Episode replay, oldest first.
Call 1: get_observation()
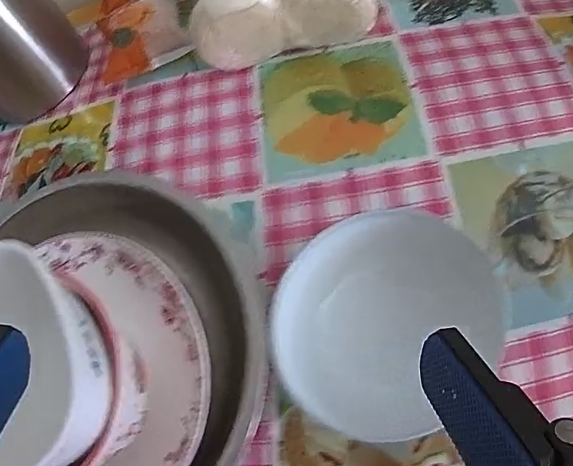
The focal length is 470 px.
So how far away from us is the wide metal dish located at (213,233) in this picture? Around 24.9 centimetres.
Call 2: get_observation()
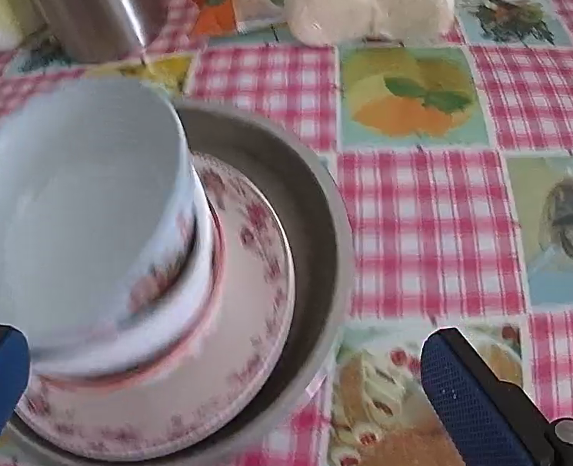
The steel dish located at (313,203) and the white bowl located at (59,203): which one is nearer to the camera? The white bowl.
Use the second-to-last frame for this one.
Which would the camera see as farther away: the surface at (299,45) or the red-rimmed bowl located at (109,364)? The surface at (299,45).
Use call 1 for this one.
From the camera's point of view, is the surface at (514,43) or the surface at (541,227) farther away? The surface at (514,43).
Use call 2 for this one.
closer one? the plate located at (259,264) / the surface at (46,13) The plate located at (259,264).
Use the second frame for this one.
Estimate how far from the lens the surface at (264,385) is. Around 21.2 centimetres.
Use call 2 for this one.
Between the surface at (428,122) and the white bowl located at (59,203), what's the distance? Around 26.9 centimetres.
